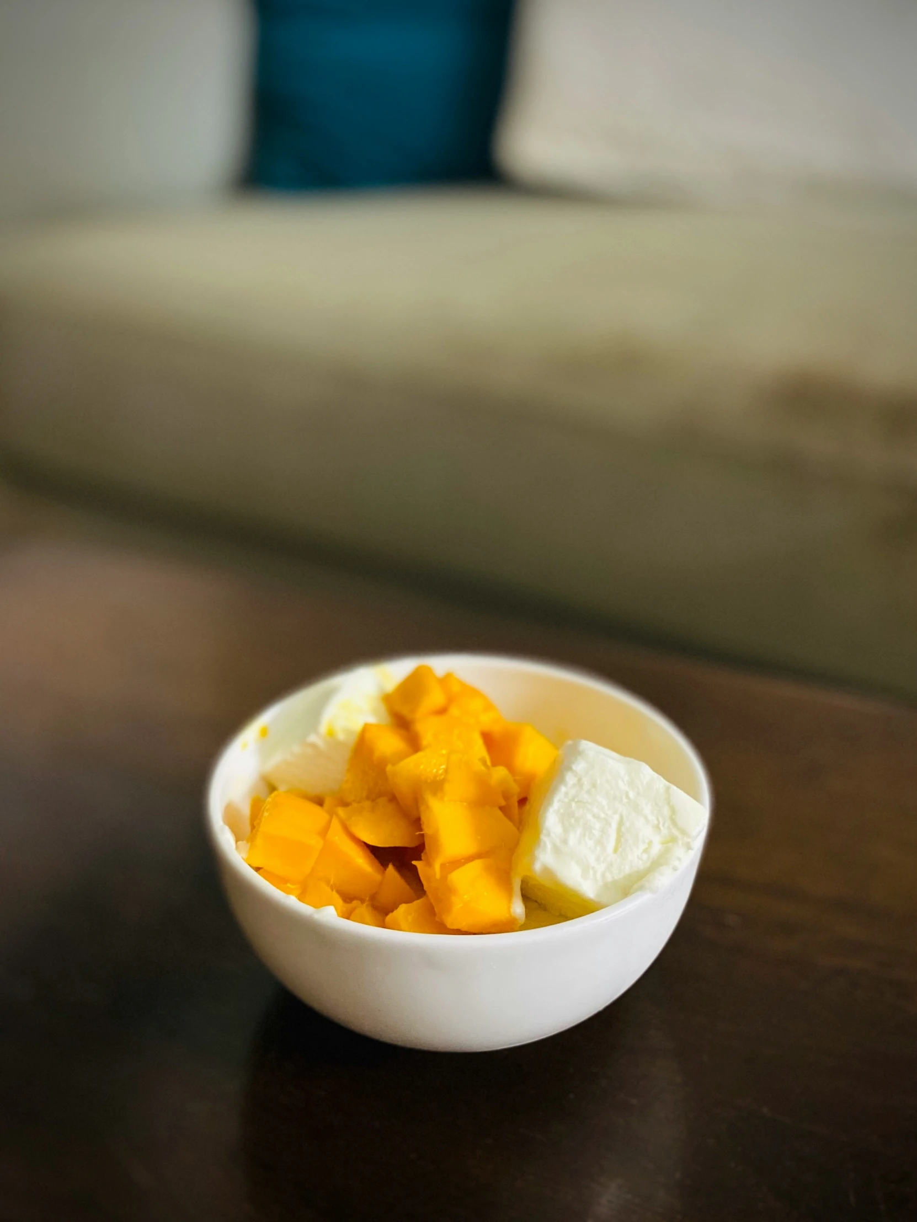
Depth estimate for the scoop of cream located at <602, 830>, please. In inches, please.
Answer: 16.9 in
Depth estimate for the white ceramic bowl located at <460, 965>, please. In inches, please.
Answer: 16.0 in
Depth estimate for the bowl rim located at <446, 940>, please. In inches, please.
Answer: 15.9 in
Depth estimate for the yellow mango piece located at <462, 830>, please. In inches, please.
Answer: 16.9 in
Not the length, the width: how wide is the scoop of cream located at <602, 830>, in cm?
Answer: 4.8 cm
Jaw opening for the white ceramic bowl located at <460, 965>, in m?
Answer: 0.120 m
